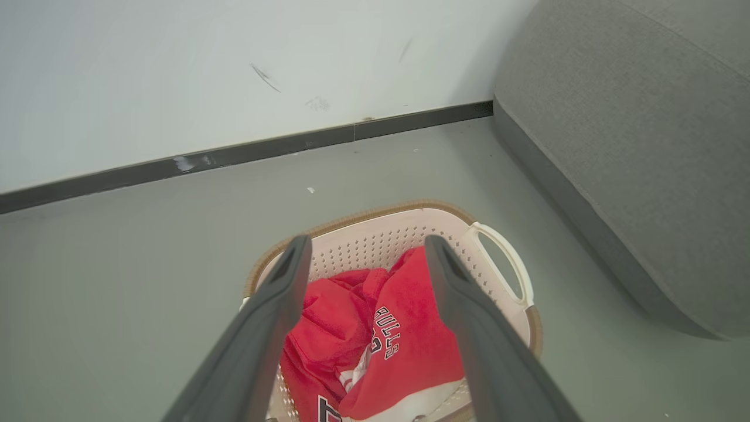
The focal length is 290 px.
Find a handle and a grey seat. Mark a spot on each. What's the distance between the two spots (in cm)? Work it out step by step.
Handle: pixel (477, 227), depth ≈ 35.2 cm
Grey seat: pixel (623, 87), depth ≈ 35.3 cm
Offset across the image ≈ 26.1 cm
Depth offset = 35.3 - 35.2 = 0.1 cm
Total distance = √(offset across the image² + depth offset²) = √(26.1² + 0.1²) = 26.1 cm
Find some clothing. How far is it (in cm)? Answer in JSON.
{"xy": [373, 370], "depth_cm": 30.3}
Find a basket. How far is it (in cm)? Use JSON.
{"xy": [363, 241], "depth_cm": 39.2}
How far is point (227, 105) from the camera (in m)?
0.508
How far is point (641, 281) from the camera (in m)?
0.398
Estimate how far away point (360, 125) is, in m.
0.634
